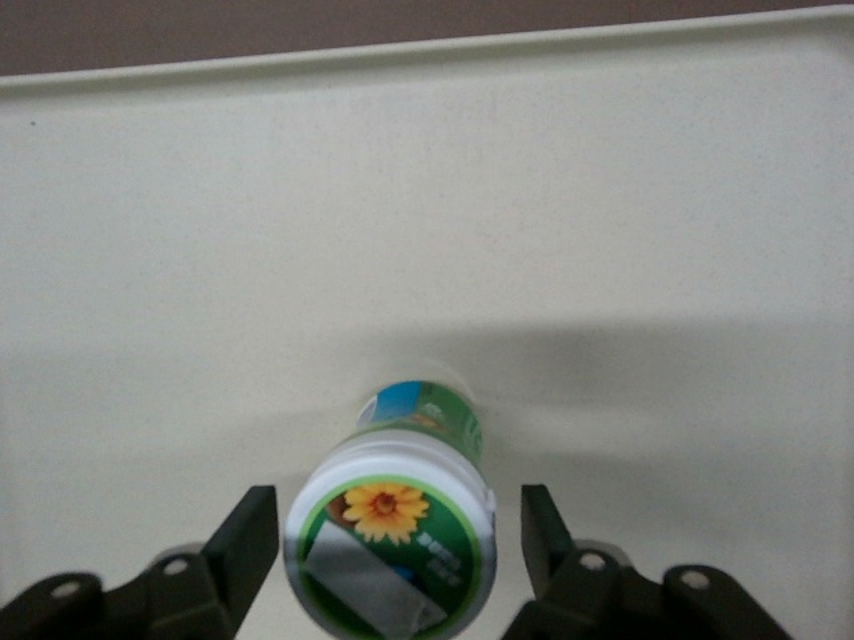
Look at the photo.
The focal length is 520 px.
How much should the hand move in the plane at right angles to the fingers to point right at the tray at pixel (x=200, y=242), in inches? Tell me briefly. About 3.3 inches left and 3.1 inches up.
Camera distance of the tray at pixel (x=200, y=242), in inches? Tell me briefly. Maybe 8.1 inches.
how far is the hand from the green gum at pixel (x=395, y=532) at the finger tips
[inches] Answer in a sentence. The fingertips are 1.2 inches from the green gum at pixel (x=395, y=532).
